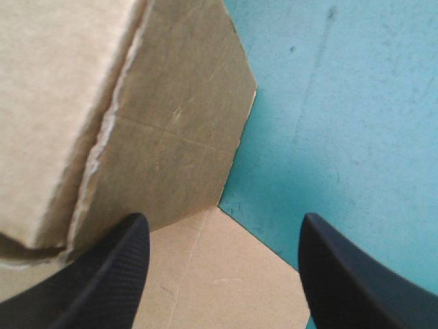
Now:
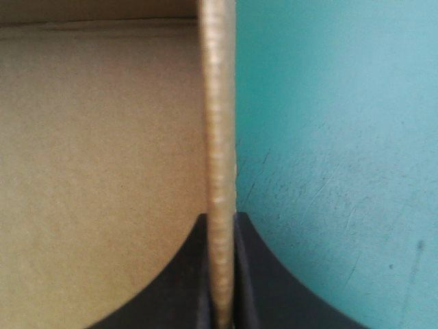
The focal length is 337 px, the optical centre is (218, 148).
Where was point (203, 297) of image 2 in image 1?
on the gripper
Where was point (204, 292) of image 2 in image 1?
on the gripper
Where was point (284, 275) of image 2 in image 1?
on the gripper
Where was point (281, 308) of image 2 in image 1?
on the gripper
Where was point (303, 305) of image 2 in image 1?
on the gripper
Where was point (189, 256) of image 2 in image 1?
on the gripper
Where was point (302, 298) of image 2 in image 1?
on the gripper
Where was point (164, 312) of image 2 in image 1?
on the gripper
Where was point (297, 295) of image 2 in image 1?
on the gripper
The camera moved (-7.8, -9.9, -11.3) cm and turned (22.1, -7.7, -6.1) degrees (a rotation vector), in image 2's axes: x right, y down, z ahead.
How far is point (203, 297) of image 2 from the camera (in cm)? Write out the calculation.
Same point in image 1: it moves with the camera, so can't triangulate
Depth ≈ 7.1 cm
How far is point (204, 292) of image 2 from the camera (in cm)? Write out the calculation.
Same point in image 1: it moves with the camera, so can't triangulate
Depth ≈ 7.3 cm
